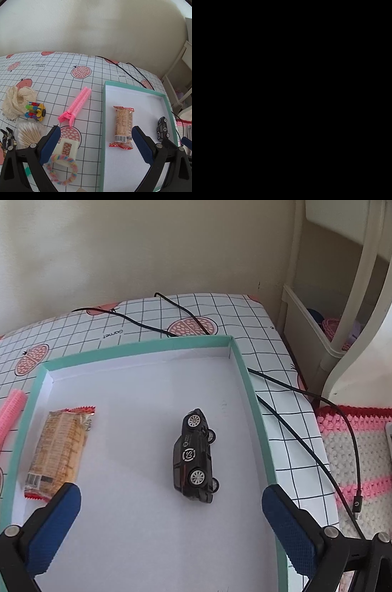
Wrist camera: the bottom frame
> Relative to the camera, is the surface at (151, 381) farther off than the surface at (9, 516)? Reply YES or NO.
YES.
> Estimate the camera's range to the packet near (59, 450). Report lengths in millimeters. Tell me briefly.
The z-distance from the camera to the packet near (59, 450) is 157mm.
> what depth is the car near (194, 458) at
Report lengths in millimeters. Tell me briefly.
Relative to the camera, the car near (194, 458) sits at a depth of 149mm.
